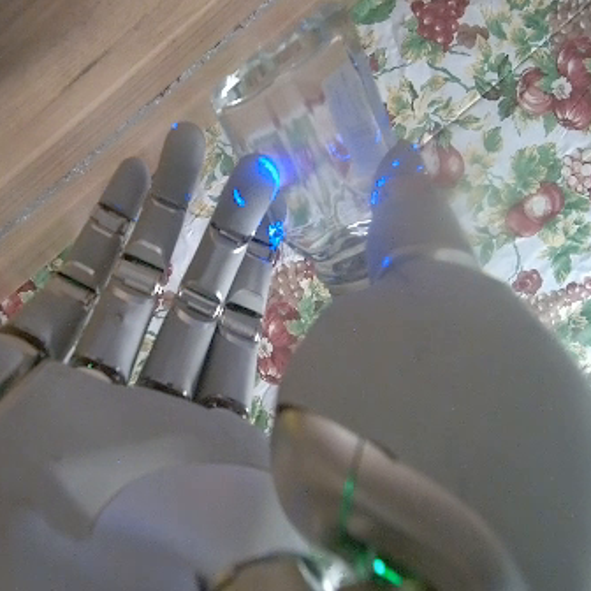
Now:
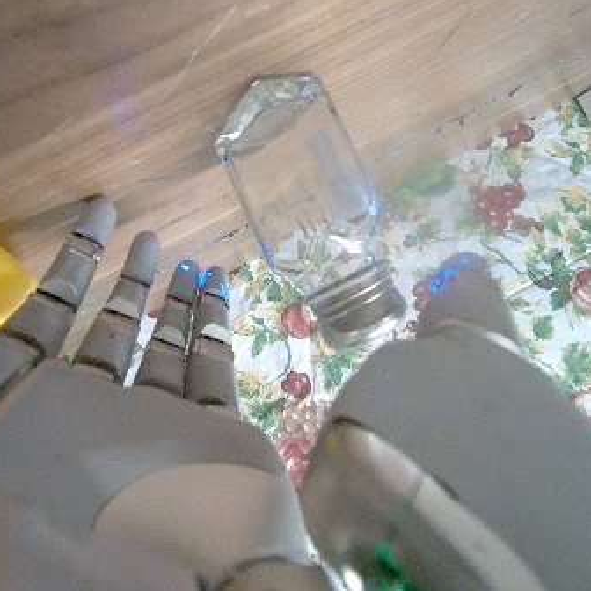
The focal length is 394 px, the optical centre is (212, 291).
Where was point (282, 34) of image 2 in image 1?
out of view
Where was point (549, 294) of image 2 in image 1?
[497, 104]
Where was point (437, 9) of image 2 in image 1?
out of view
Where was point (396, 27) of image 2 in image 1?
out of view
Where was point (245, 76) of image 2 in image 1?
out of view
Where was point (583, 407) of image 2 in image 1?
[531, 209]
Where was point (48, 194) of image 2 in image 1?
out of view
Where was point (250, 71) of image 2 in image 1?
out of view
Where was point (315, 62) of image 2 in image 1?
out of view
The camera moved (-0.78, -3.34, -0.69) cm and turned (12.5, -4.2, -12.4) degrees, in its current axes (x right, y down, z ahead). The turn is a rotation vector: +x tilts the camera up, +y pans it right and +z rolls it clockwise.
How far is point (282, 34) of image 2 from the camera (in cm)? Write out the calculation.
In image 1: out of view, so can't triangulate
Estimated depth ≈ 12.8 cm
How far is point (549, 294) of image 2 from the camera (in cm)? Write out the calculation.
In image 1: (497, 104)
Lens distortion: small, but non-square pixels can throw off triangulation
Estimated depth ≈ 61.0 cm
